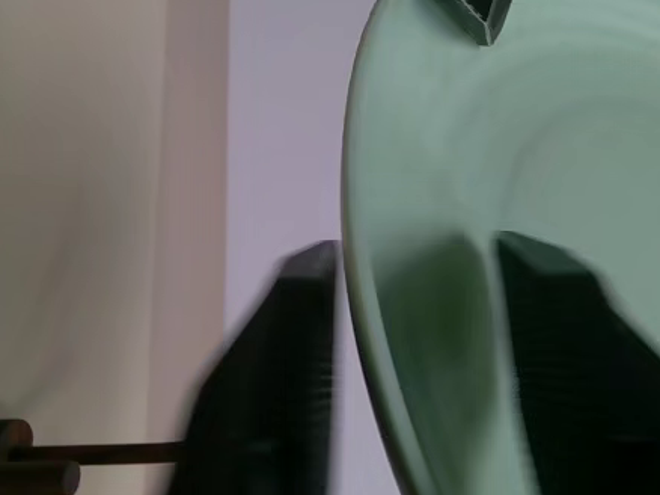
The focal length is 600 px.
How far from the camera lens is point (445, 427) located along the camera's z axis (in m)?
0.087

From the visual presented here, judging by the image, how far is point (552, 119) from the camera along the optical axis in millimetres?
130

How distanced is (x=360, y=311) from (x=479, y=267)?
0.038 meters

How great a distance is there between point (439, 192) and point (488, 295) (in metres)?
0.020

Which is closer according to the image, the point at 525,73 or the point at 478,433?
the point at 478,433

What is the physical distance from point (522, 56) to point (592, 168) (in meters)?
0.030

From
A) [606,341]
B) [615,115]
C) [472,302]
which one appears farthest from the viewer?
[615,115]

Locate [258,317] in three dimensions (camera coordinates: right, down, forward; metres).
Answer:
(-0.009, 0.009, 0.074)

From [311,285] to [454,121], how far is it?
0.053 m

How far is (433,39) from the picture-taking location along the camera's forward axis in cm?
10.8

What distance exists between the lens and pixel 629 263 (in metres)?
0.122

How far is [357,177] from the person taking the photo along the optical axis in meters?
0.084

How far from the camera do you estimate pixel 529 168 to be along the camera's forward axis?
0.403 ft

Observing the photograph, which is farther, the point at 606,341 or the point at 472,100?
the point at 472,100

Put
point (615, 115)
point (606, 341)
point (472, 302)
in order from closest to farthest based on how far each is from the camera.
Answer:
point (606, 341)
point (472, 302)
point (615, 115)

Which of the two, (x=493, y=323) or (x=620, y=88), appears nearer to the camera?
(x=493, y=323)

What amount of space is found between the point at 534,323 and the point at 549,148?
6.3cm

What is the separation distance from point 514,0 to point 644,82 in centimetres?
4.6

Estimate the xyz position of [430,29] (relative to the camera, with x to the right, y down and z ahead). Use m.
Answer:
(0.019, -0.041, 0.108)

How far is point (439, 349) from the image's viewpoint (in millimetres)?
92

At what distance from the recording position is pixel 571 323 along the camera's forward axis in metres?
0.071

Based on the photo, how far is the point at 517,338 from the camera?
3.21 inches

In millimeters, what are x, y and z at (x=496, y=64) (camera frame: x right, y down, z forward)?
(36, -40, 124)
